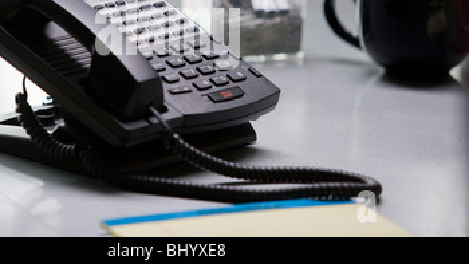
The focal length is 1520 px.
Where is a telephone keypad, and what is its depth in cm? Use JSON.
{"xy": [173, 44], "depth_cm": 94.7}
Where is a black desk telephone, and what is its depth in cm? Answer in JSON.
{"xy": [123, 79], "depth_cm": 86.2}
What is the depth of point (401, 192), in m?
0.877
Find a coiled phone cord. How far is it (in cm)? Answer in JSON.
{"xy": [200, 160], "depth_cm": 87.3}
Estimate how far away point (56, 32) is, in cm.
91.7
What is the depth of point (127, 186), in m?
0.870
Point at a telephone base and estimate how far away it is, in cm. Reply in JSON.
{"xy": [118, 157], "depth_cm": 88.3}
